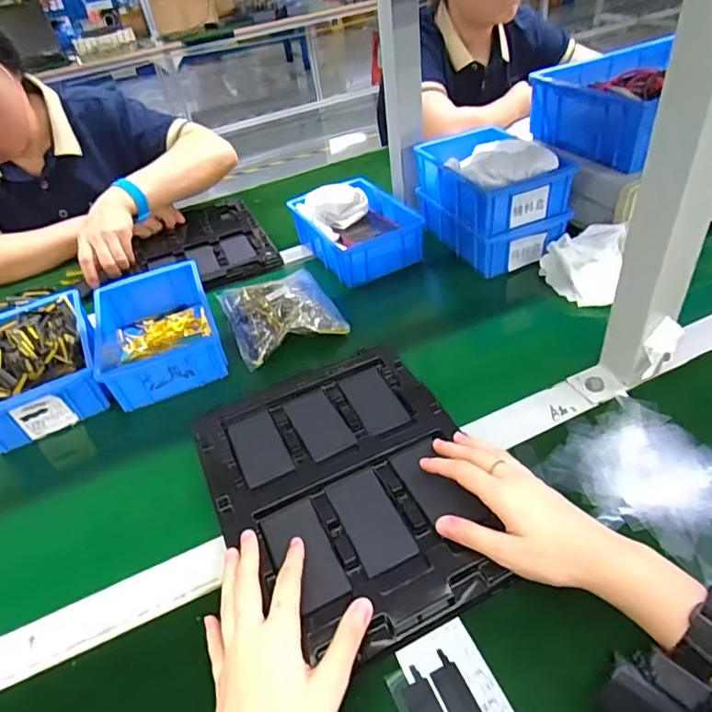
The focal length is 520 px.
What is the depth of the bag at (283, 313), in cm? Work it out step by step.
Edge pixels: (238, 348), (338, 309)
Real span ~ 13.8 cm
Span in the image = sqrt((338 - 238)**2 + (348 - 309)**2) = 107 px
Depth = focal length * real span / span in the image = 520 * 13.8 / 107 = 67.1 cm
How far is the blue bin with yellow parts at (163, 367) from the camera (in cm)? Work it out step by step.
Edge pixels: (93, 370), (217, 328)
Real span ~ 16.7 cm
Span in the image = sqrt((217 - 93)**2 + (370 - 328)**2) = 131 px
Depth = focal length * real span / span in the image = 520 * 16.7 / 131 = 66.3 cm
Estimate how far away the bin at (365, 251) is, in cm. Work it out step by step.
Edge pixels: (311, 253), (417, 212)
Real span ~ 17.2 cm
Span in the image = sqrt((417 - 311)**2 + (253 - 212)**2) = 114 px
Depth = focal length * real span / span in the image = 520 * 17.2 / 114 = 78.5 cm
